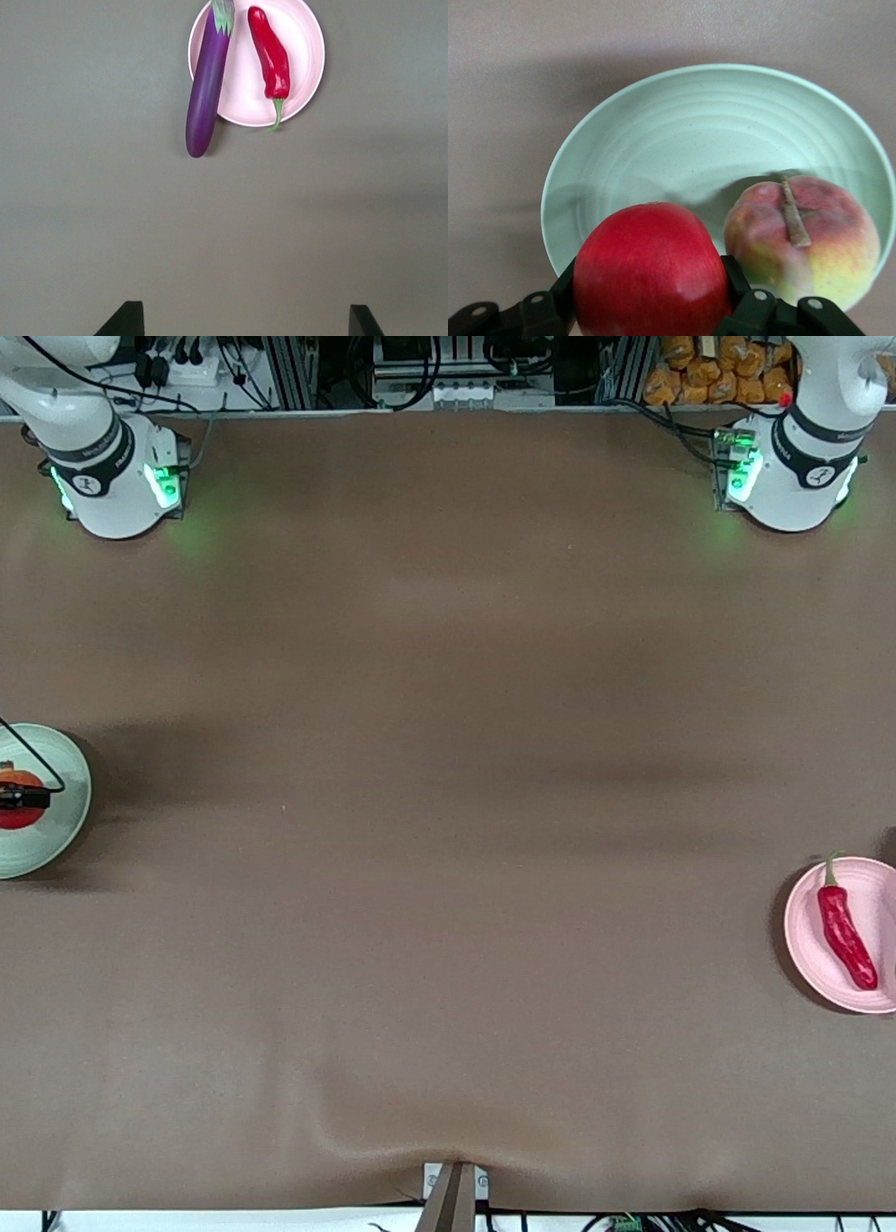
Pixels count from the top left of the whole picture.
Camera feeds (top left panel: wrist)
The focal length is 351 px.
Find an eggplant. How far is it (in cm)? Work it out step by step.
Position in the image: (206, 81)
Edges: (197, 64), (224, 69)
Apparent span = √((224 - 197)² + (69 - 64)²) = 27 px
True span ≈ 3.7 cm
Distance from the camera = focal length · true span / apparent span = 351 · 3.7 / 27 = 48.1 cm
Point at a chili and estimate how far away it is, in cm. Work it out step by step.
Position in the image: (269, 49)
Edges: (261, 9), (282, 106)
Apparent span = √((282 - 261)² + (106 - 9)²) = 99 px
True span ≈ 13.8 cm
Distance from the camera = focal length · true span / apparent span = 351 · 13.8 / 99 = 48.9 cm
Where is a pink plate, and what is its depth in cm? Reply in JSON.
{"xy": [303, 62], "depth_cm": 52.2}
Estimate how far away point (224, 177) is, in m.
0.576
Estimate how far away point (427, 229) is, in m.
0.586
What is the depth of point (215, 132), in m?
0.559
